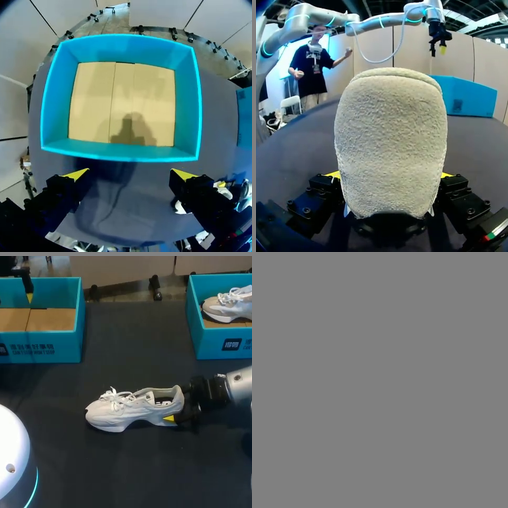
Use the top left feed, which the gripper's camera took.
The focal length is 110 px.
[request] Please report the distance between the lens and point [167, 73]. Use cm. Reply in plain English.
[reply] Measured from the camera, point [167, 73] is 34cm away.
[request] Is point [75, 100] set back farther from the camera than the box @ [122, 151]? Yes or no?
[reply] Yes.
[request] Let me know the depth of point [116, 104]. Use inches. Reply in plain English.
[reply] In this image, the depth of point [116, 104] is roughly 14in.
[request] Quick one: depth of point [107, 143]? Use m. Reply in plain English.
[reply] From the viewpoint of this photo, point [107, 143] is 0.34m away.
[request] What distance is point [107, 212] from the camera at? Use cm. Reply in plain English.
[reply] From the lens, point [107, 212] is about 35cm away.
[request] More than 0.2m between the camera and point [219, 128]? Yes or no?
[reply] Yes.
